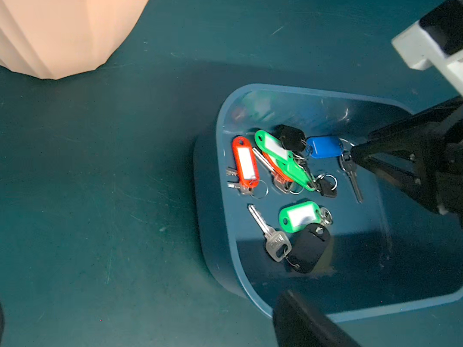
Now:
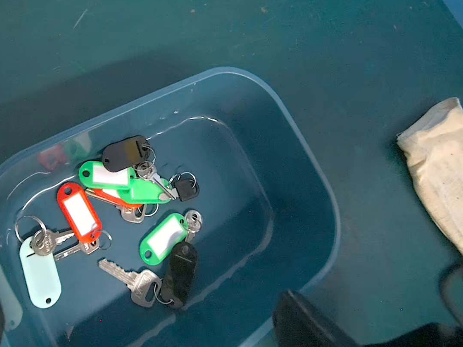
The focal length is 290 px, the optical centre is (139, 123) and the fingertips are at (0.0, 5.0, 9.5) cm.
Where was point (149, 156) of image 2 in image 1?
[305, 150]
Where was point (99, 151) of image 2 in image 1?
[273, 127]
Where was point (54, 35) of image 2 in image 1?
[257, 33]
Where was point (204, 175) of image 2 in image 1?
[342, 188]
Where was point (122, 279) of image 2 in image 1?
[262, 228]
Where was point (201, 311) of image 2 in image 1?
[317, 288]
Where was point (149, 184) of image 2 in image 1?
[300, 170]
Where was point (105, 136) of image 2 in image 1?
[280, 116]
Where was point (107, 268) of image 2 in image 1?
[254, 214]
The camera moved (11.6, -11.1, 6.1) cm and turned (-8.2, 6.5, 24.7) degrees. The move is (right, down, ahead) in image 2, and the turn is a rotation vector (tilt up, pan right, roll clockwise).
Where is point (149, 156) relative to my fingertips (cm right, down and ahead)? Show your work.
In image 1: (305, 150)
Lens distortion: small
With the camera's turn undone = (305, 150) rotated by (8.2, -6.5, -24.7) degrees = (254, 47)
Parallax in y = 47 - 156 = -109 px
Pixels from centre = 47 - 123 = -76 px
Depth = (focal length * move down - pixels from centre * move ahead) / parallax = (290 * (-11.1) - (-76) * 6.1) / (-109) = (-3219 - (-463.6)) / (-109) = -2755.4 / (-109) = 25.3 cm
Right of the camera ~ 0.9 cm
Down from the camera ~ 2.7 cm
Offset = (right, down, depth) - fingertips = (0.9, 2.7, 25.3) - (0.0, 5.0, 9.5) = (0.9, -2.3, 15.8) cm
If I closed now, would that point be between the fingertips? no
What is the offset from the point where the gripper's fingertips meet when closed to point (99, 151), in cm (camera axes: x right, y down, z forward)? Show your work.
In image 1: (273, 127)
Lens distortion: small
With the camera's turn undone = (273, 127) rotated by (8.2, -6.5, -24.7) degrees = (219, 39)
Parallax in x = 219 - 99 = 120 px
Pixels from centre = 219 - 139 = 80 px
Depth = (focal length * move right - pixels from centre * move ahead) / parallax = (290 * 11.6 - 80 * 6.1) / 120 = (3364 - 488) / 120 = 2876 / 120 = 24.0 cm
Right of the camera ~ -3.3 cm
Down from the camera ~ 2.1 cm
Offset = (right, down, depth) - fingertips = (-3.3, 2.1, 24.0) - (0.0, 5.0, 9.5) = (-3.3, -2.9, 14.5) cm
If I closed now, would that point be between the fingertips? no
